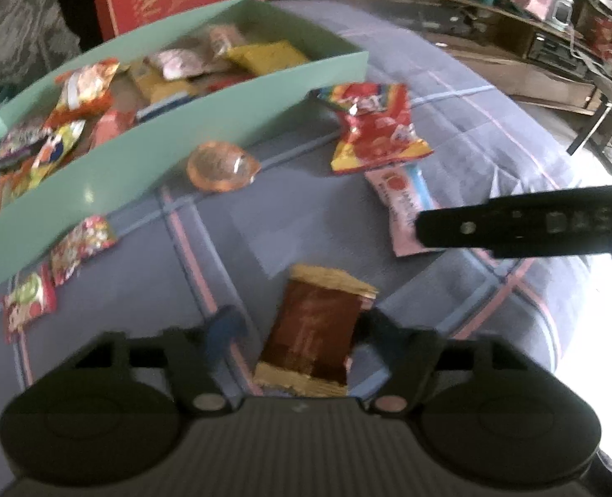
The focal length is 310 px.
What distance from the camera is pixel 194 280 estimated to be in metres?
0.176

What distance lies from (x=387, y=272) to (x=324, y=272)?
4.2 centimetres

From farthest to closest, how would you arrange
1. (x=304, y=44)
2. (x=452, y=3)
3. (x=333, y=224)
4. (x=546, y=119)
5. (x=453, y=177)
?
(x=546, y=119) > (x=452, y=3) > (x=304, y=44) > (x=453, y=177) > (x=333, y=224)

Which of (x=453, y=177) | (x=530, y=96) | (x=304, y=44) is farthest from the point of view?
(x=530, y=96)

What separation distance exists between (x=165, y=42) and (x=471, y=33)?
1.011 metres

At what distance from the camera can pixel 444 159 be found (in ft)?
0.747

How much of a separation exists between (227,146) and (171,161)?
0.042 metres

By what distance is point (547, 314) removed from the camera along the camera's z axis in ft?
0.509

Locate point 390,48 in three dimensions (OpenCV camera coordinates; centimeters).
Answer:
(11.2, -26.0, 33.1)

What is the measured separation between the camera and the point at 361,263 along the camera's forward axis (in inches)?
7.22

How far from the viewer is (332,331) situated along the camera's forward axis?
13.9cm

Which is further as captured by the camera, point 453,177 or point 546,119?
point 546,119

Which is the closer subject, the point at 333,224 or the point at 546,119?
the point at 333,224

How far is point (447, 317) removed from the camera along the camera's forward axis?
0.164m

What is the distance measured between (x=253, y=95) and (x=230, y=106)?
0.059 feet

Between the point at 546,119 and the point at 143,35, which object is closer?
the point at 143,35

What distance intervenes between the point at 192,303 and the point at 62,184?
0.120m

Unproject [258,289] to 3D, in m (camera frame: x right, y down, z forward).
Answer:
(-0.027, 0.023, 0.175)

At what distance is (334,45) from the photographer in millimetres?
238

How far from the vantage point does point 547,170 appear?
23.5 centimetres

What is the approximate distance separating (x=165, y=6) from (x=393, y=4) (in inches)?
25.15

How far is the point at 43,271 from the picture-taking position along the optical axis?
0.543 feet

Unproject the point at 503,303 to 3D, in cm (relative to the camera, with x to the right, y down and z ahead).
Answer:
(12.4, 3.5, 16.3)
